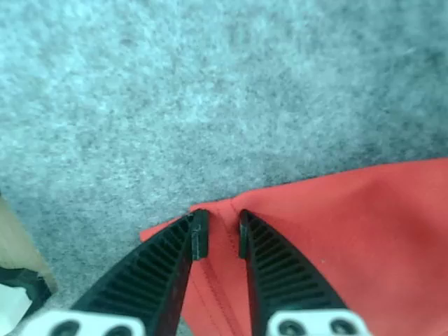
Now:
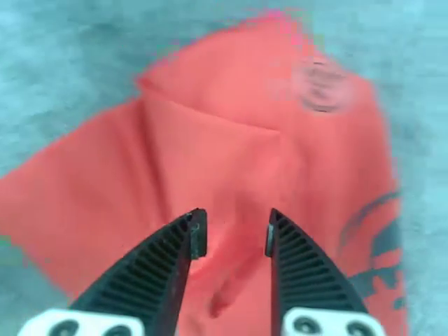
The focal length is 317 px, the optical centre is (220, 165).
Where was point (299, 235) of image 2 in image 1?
on the gripper
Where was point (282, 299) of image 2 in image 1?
on the gripper
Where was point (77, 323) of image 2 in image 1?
on the gripper
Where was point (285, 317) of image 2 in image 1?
on the gripper
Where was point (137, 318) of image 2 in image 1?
on the gripper
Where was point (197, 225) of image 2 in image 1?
on the gripper
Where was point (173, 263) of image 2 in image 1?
on the gripper
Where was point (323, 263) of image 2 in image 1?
on the gripper
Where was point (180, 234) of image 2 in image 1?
on the gripper
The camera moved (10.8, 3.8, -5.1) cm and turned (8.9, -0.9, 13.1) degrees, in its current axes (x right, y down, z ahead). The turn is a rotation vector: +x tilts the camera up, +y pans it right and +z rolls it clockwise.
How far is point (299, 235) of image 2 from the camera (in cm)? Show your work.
In image 1: it moves with the camera, so can't triangulate
Estimated depth ≈ 11.5 cm
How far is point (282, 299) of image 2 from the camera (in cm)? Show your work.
In image 1: it moves with the camera, so can't triangulate
Estimated depth ≈ 8.5 cm
